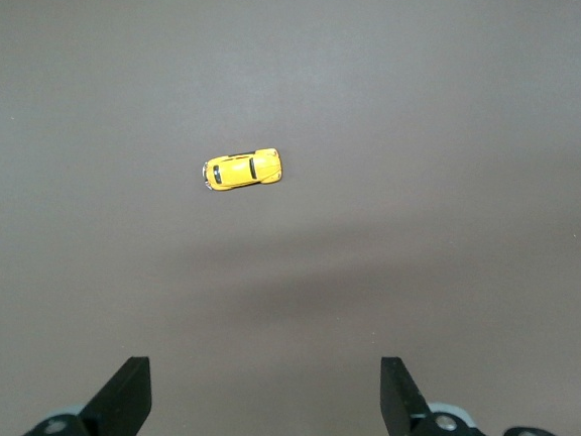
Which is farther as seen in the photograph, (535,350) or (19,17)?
(535,350)

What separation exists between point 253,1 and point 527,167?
456mm

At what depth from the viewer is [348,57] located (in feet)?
1.768

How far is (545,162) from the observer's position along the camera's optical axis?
568 millimetres

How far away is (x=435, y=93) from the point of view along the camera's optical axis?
0.549 m

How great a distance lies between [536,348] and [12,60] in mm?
890

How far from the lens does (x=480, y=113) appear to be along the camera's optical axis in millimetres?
554

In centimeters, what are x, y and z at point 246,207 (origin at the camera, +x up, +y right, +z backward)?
(1.6, -6.5, -57.6)

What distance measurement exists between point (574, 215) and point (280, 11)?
1.719 feet

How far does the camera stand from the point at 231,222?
22.83 inches

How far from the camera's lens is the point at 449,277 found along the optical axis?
59.8 centimetres

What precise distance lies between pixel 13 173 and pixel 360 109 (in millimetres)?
508

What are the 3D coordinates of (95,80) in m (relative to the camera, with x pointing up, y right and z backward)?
(0.192, -0.272, -0.540)

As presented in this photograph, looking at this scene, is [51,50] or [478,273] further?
[478,273]

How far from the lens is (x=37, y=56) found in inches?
21.01

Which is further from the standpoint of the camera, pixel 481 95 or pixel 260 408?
pixel 260 408

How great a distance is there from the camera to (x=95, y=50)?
0.533 meters

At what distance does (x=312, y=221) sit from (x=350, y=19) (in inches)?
11.24

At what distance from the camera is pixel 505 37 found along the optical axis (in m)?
0.536

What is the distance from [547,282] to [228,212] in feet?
1.647

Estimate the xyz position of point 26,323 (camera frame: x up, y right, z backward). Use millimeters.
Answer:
(-163, -409, -603)
